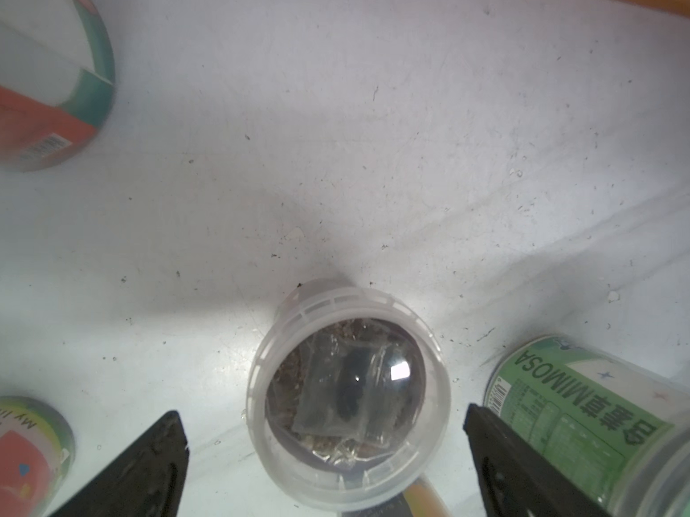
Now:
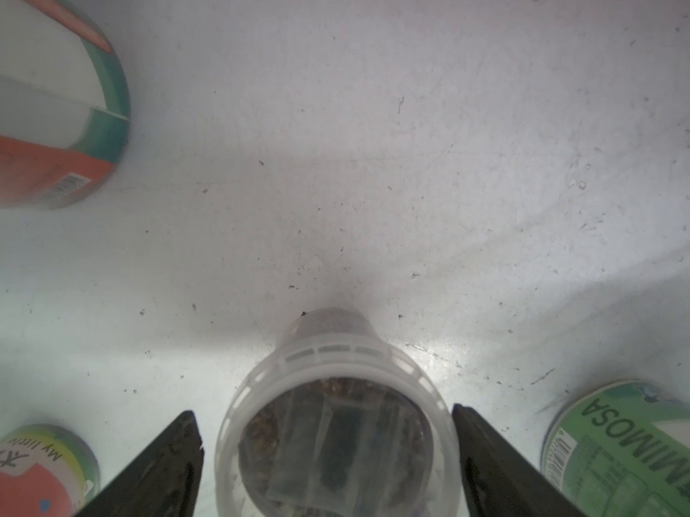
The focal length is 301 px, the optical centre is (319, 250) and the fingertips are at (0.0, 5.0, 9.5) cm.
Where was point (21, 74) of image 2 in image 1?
[23, 25]
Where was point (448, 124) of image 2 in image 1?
[415, 114]
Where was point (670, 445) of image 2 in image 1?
[577, 378]
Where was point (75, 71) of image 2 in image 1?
[67, 29]
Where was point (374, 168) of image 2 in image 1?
[351, 149]
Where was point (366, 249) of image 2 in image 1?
[342, 222]
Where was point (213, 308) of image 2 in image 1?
[197, 275]
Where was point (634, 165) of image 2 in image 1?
[558, 159]
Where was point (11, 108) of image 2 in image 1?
[13, 58]
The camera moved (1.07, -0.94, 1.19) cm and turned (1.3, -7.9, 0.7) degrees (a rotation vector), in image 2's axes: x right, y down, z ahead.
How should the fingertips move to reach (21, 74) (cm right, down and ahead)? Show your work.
In image 1: (23, 25)
Lens distortion: small
With the camera's turn undone = (23, 25) rotated by (-1.3, 7.9, -0.7) degrees = (97, 62)
Shift in x = 97 - 21 = 76 px
Pixels from centre = 97 - 319 = -222 px
Depth = (focal length * move right - pixels from centre * move ahead) / shift = (301 * 1.07 - (-222) * 1.19) / 76 = (322.07 - (-264.18)) / 76 = 586.25 / 76 = 7.7 cm
Right of the camera ~ -7.7 cm
Down from the camera ~ -4.3 cm
From the fingertips = (right, down, depth) - fingertips = (-7.7, -4.3, 7.7) - (0.0, 5.0, 9.5) = (-7.7, -9.3, -1.8) cm
Would the fingertips close on that exact spot? no
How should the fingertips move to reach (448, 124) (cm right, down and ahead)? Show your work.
In image 1: (415, 114)
Lens distortion: small
With the camera's turn undone = (415, 114) rotated by (-1.3, 7.9, -0.7) degrees = (460, 113)
Shift in x = 460 - 448 = 12 px
Pixels from centre = 460 - 319 = 141 px
Depth = (focal length * move right - pixels from centre * move ahead) / shift = (301 * 1.07 - 141 * 1.19) / 12 = (322.07 - 167.79) / 12 = 154.28 / 12 = 12.9 cm
Right of the camera ~ 5.5 cm
Down from the camera ~ -5.0 cm
From the fingertips = (right, down, depth) - fingertips = (5.5, -5.0, 12.9) - (0.0, 5.0, 9.5) = (5.5, -10.0, 3.4) cm
Would the fingertips close on that exact spot? no
